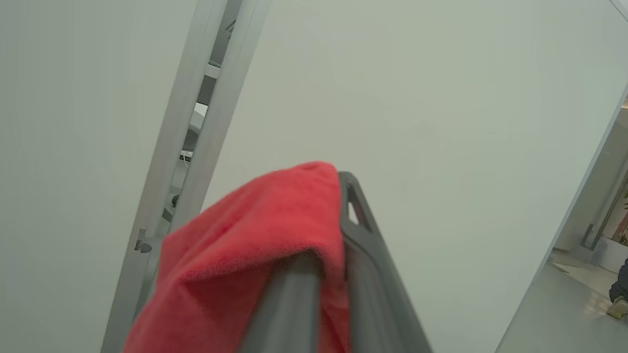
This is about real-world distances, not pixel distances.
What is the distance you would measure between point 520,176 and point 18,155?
968 mm

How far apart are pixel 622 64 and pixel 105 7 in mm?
1165

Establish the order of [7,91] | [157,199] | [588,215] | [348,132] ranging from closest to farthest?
[7,91]
[157,199]
[348,132]
[588,215]

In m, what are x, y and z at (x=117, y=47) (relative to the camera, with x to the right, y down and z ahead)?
(-0.256, -0.167, 0.423)

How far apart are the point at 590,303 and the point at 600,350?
869 millimetres

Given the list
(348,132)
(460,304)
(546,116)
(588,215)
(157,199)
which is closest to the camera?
(157,199)

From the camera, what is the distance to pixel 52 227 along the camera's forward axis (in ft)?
1.54

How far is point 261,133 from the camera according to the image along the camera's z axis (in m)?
0.53

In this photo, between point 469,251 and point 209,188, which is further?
point 469,251

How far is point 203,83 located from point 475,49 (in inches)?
20.02

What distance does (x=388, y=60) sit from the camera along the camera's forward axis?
1.852 feet

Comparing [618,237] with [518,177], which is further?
[618,237]

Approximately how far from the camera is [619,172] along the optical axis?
367.8cm

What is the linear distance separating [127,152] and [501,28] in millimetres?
704

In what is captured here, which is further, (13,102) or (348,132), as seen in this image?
(348,132)

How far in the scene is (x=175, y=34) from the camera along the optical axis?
442 millimetres

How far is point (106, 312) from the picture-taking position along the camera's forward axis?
0.54 metres

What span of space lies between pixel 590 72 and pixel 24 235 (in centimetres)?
117.9

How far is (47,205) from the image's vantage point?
0.46 m

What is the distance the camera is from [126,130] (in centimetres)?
46.4

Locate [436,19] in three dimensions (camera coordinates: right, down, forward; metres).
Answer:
(0.218, -0.279, 0.569)

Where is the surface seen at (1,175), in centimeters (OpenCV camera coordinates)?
(-40.4, 0.0, 42.6)

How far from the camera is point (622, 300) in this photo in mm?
2419
